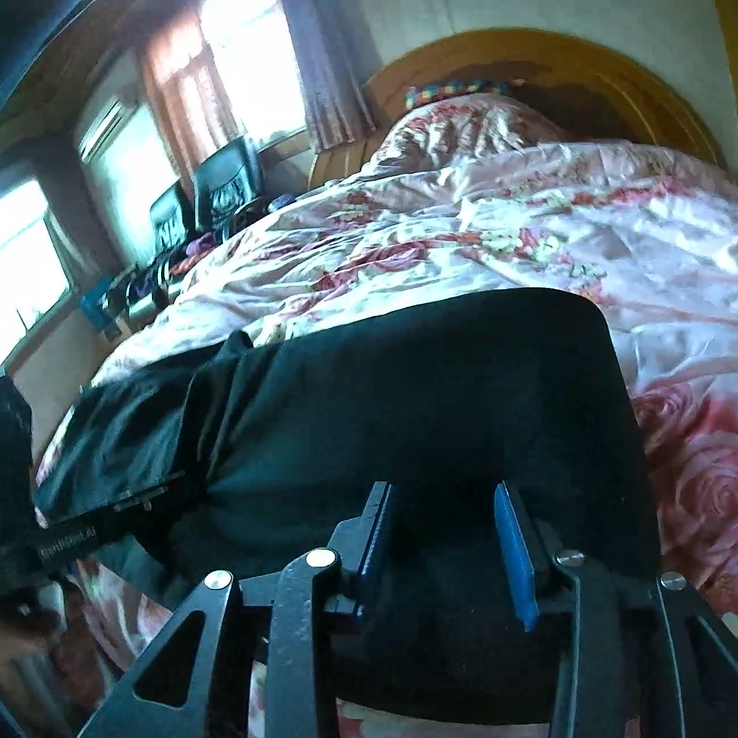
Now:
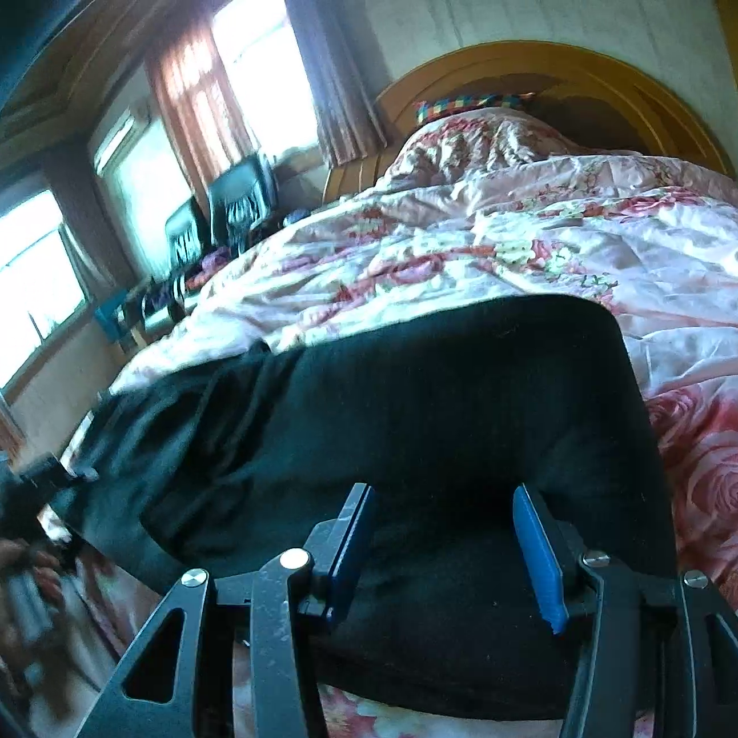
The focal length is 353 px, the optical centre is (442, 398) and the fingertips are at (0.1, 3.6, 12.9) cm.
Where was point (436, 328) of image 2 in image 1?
[418, 320]
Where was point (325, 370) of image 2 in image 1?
[302, 366]
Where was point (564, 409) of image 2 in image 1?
[548, 405]
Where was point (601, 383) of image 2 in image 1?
[587, 383]
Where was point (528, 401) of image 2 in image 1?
[509, 401]
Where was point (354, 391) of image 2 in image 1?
[329, 388]
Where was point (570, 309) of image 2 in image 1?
[556, 304]
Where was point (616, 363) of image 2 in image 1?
[602, 358]
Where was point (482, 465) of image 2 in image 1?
[464, 462]
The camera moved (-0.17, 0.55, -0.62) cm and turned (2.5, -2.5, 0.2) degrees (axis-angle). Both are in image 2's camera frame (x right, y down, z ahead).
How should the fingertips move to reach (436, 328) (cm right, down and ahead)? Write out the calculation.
Match in image 1: (418, 320)
Lens distortion: small
Corrected for the turn = (418, 320) rotated by (-2.5, 2.5, -0.2) degrees = (433, 336)
Shift in y = 336 − 328 = 8 px, too small to triangulate
Estimated depth ≈ 16.7 cm
Right of the camera = (x − centre x) × depth / focal length = (436 − 442) × 16.7 / 353 = -0.3 cm
Down from the camera = (y − centre y) × depth / focal length = (328 − 398) × 16.7 / 353 = -3.3 cm
Offset = (right, down, depth) − fingertips = (-0.3, -3.3, 16.7) − (0.1, 3.6, 12.9) = (-0.4, -6.9, 3.8) cm
If I closed now, would that point be between the fingertips? no
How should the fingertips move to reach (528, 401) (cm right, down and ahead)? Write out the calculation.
Match in image 1: (509, 401)
Lens distortion: small
Corrected for the turn = (509, 401) rotated by (-2.5, 2.5, -0.2) degrees = (525, 416)
Shift in y = 416 − 401 = 15 px
Pixels from centre = 416 − 398 = 18 px
Depth = (focal length × move down − pixels from centre × move ahead) / shift = (353 × 0.55 − 18 × (-0.62)) / 15 = (194.15 − (-11.16)) / 15 = 205.31 / 15 = 13.7 cm
Right of the camera = (x − centre x) × depth / focal length = (528 − 442) × 13.7 / 353 = 3.3 cm
Down from the camera = (y − centre y) × depth / focal length = (401 − 398) × 13.7 / 353 = 0.1 cm
Offset = (right, down, depth) − fingertips = (3.3, 0.1, 13.7) − (0.1, 3.6, 12.9) = (3.2, -3.5, 0.8) cm
If I closed now, would that point be between the fingertips? no
